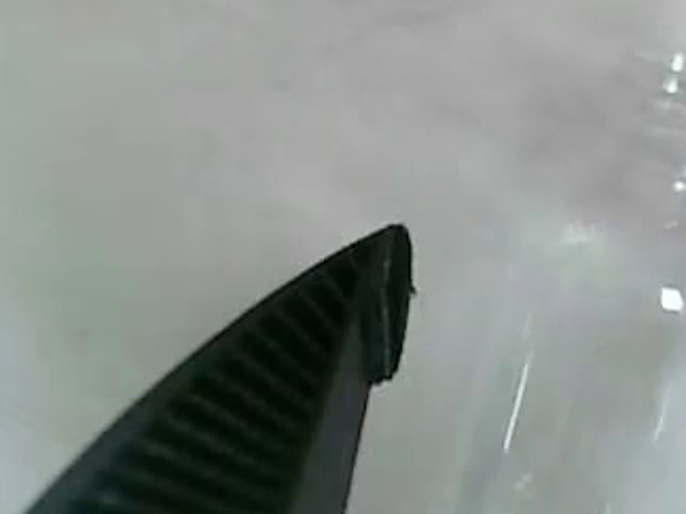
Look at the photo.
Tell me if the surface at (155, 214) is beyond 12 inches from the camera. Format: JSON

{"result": false}

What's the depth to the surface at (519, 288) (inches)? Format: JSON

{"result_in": 5.9}

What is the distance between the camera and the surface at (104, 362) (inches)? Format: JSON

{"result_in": 7.0}

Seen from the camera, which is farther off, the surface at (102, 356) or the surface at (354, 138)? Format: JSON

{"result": "surface at (102, 356)"}

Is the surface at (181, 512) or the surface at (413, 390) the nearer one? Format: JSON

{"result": "surface at (181, 512)"}

